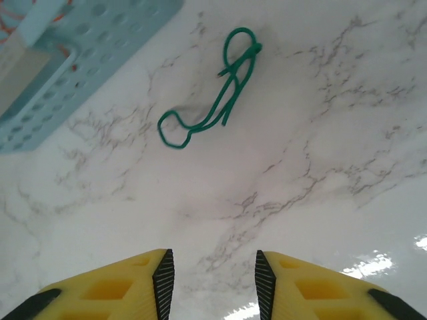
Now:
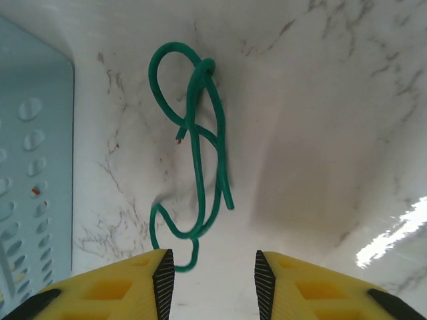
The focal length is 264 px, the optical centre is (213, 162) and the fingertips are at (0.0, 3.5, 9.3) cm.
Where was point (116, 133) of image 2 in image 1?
[176, 57]
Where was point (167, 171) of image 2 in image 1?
[194, 93]
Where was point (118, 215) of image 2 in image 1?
[132, 110]
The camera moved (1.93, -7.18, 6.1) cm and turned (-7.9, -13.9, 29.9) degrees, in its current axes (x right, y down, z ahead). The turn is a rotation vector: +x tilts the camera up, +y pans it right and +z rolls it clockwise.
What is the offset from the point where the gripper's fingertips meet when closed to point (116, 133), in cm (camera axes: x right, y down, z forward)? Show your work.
Same point in image 1: (176, 57)
Lens distortion: small
Corrected for the turn = (176, 57) rotated by (7.9, 13.9, -29.9) degrees = (179, 35)
Parallax in y = 35 - 133 = -98 px
Pixels from centre = 35 - 162 = -127 px
Depth = (focal length × move down - pixels from centre × move ahead) / parallax = (264 × (-7.18) - (-127) × 6.1) / (-98) = (-1895.52 - (-774.7)) / (-98) = -1120.82 / (-98) = 11.4 cm
Right of the camera = (x - centre x) × depth / focal length = (116 - 213) × 11.4 / 264 = -4.2 cm
Down from the camera = (y - centre y) × depth / focal length = (133 - 162) × 11.4 / 264 = -1.3 cm
From the fingertips = (right, down, depth) - fingertips = (-4.2, -1.3, 11.4) - (0.0, 3.5, 9.3) = (-4.2, -4.8, 2.1) cm
Between the fingers? no
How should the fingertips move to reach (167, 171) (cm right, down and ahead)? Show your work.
Same point in image 1: (194, 93)
Lens distortion: small
Corrected for the turn = (194, 93) rotated by (7.9, 13.9, -29.9) degrees = (213, 57)
Parallax in y = 57 - 171 = -114 px
Pixels from centre = 57 - 162 = -105 px
Depth = (focal length × move down - pixels from centre × move ahead) / parallax = (264 × (-7.18) - (-105) × 6.1) / (-114) = (-1895.52 - (-640.5)) / (-114) = -1255.02 / (-114) = 11.0 cm
Right of the camera = (x - centre x) × depth / focal length = (167 - 213) × 11.0 / 264 = -1.9 cm
Down from the camera = (y - centre y) × depth / focal length = (171 - 162) × 11.0 / 264 = 0.4 cm
From the fingertips = (right, down, depth) - fingertips = (-1.9, 0.4, 11.0) - (0.0, 3.5, 9.3) = (-1.9, -3.1, 1.7) cm
Between the fingers? no
